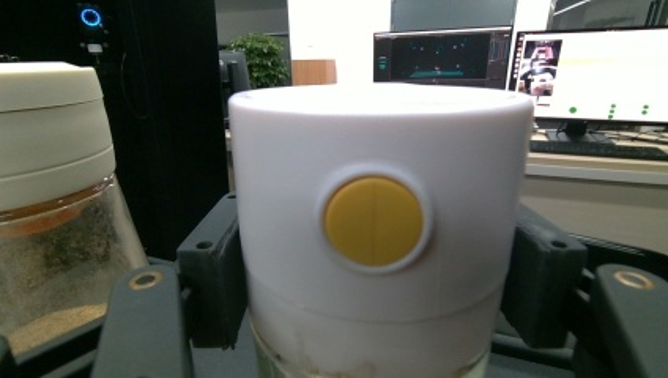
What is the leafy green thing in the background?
It looks like a bushy potted plant.
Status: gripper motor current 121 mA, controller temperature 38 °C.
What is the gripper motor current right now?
The gripper motor current is 121 mA.
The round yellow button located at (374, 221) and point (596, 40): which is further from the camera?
point (596, 40)
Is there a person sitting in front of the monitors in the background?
No, nobody is there.
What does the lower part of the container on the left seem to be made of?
It seems to be made of clear glass or plastic.
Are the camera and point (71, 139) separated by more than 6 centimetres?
yep
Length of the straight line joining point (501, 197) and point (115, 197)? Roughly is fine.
14 centimetres
